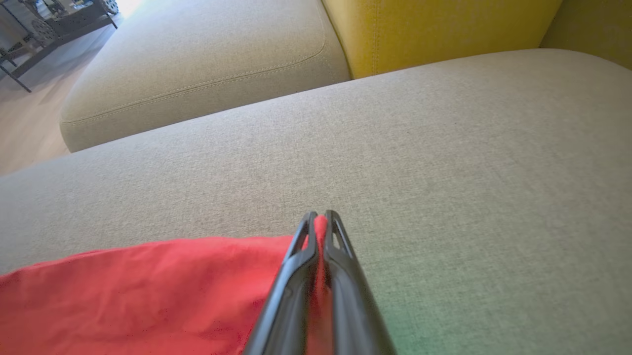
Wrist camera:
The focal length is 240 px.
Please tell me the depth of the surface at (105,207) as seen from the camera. About 21.6 cm
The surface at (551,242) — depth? About 13.5 cm
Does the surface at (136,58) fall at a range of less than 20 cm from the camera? No
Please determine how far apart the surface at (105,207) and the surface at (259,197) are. About 15.0 cm
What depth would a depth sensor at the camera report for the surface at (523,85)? About 21.3 cm
